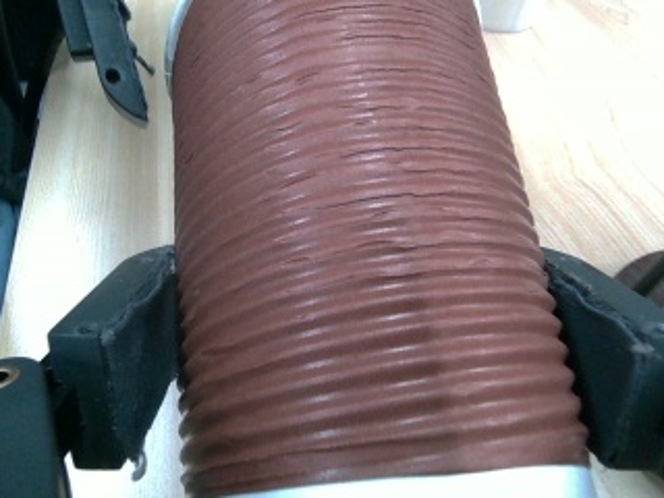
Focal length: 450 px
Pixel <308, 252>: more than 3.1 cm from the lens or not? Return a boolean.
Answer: true
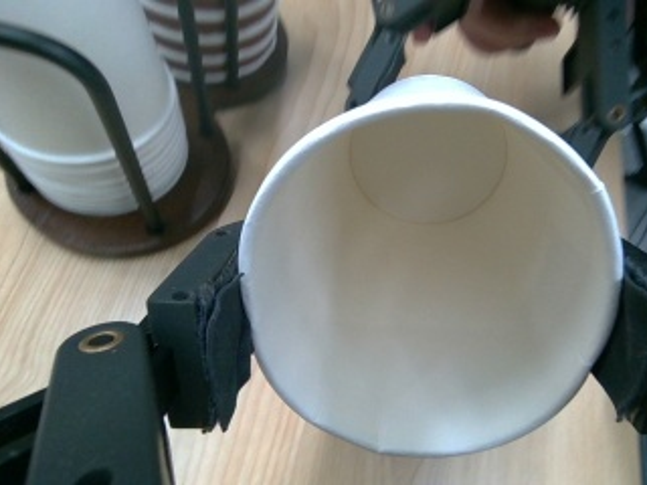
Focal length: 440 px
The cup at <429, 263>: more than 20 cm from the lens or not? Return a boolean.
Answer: false
